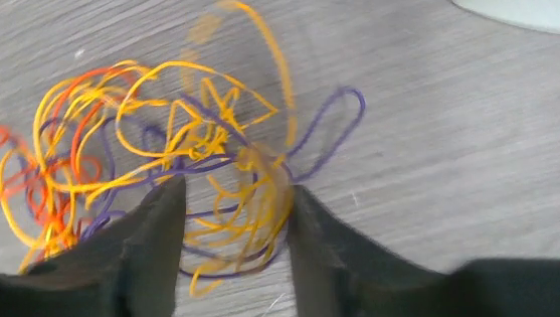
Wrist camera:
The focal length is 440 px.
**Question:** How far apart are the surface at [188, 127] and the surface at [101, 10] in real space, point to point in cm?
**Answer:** 7.7 centimeters

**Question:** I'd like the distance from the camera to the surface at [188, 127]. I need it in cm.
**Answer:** 22.0 centimeters

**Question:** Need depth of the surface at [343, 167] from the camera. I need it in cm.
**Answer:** 21.3 centimeters

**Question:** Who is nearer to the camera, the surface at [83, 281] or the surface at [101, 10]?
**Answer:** the surface at [83, 281]

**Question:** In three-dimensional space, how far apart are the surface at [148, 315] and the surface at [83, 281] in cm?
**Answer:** 2.8 centimeters

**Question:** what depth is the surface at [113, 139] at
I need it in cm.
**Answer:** 22.6 centimeters

